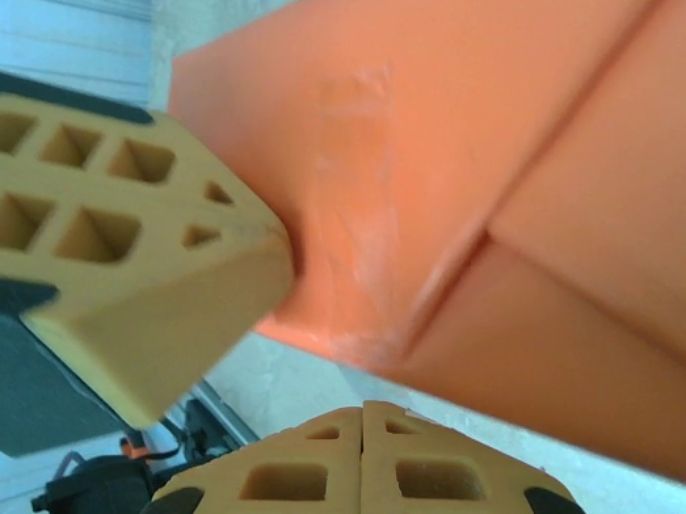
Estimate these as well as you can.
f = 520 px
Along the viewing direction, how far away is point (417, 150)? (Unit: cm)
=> Looks like 7.0 centimetres.
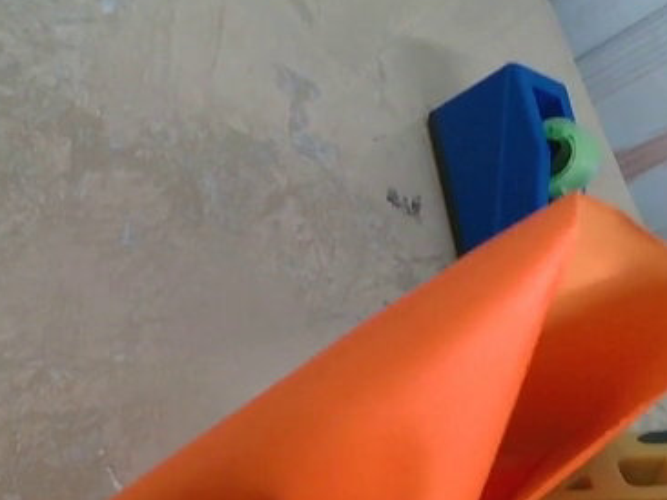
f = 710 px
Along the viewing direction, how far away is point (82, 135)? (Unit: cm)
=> Looks like 29.2 centimetres.
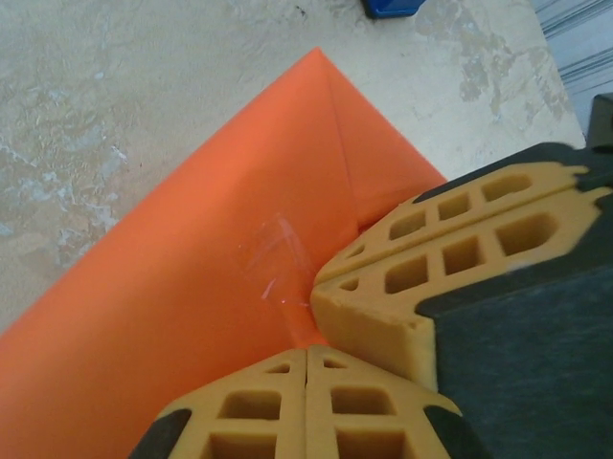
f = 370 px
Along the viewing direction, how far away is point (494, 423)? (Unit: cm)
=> Looks like 6.9 centimetres.
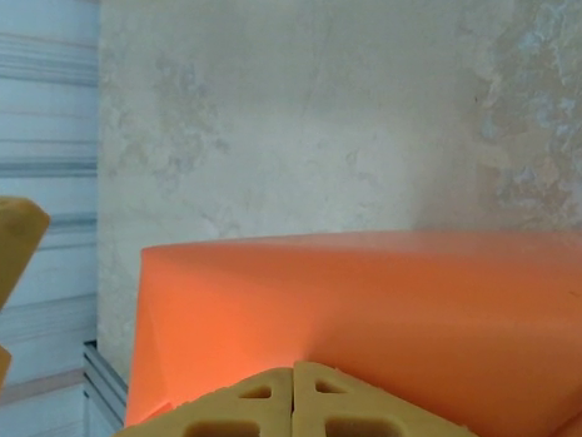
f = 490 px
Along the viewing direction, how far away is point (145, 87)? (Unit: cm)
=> Looks like 48.6 centimetres.
